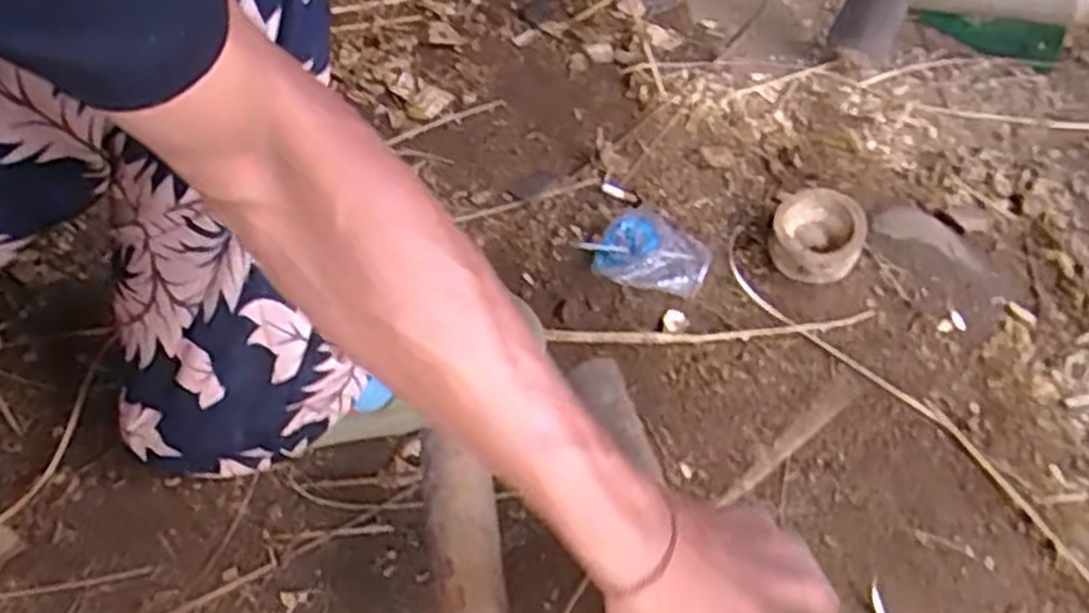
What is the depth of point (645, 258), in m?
0.69
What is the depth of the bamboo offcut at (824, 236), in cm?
73.1
